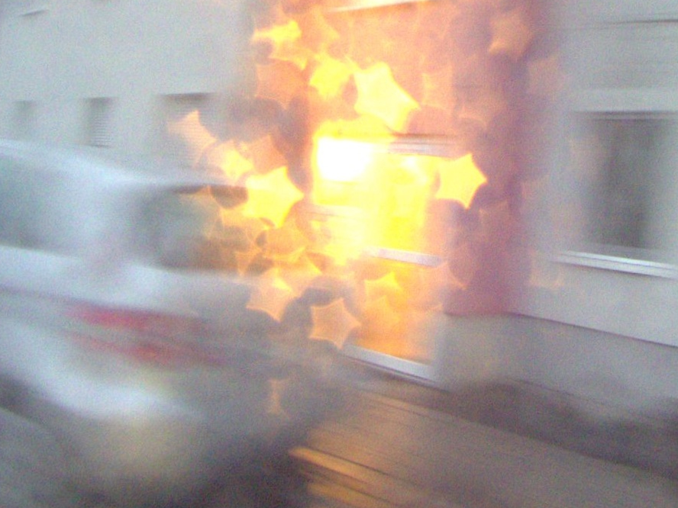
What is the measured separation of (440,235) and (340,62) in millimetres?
2268

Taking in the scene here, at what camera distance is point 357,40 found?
775 centimetres

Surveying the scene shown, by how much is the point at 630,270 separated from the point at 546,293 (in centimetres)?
93

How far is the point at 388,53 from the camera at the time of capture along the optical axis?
24.2 ft

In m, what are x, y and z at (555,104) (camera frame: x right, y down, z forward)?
(2.05, -1.36, 6.91)

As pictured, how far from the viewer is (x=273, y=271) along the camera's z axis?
136 inches

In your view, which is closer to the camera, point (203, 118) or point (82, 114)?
point (203, 118)

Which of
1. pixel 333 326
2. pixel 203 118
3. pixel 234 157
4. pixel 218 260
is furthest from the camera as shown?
pixel 203 118

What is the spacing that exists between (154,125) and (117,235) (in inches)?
276

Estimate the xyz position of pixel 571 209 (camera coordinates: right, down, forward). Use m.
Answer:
(2.15, -0.39, 6.75)

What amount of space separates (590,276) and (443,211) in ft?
4.74

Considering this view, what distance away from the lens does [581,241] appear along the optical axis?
6755mm

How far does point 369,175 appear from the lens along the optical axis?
767 cm

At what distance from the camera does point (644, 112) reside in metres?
6.25

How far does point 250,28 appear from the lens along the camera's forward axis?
26.4ft

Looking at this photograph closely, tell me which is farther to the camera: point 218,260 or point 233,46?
point 233,46

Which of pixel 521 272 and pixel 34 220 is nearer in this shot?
pixel 34 220

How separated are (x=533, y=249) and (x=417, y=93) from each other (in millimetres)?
1807

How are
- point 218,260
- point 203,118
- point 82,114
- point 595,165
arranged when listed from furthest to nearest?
point 82,114 → point 203,118 → point 595,165 → point 218,260

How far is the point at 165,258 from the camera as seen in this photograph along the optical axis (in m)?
3.14

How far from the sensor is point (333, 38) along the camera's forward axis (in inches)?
316

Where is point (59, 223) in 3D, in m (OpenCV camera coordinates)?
(-1.20, -0.13, 3.52)

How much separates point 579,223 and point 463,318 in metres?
1.39
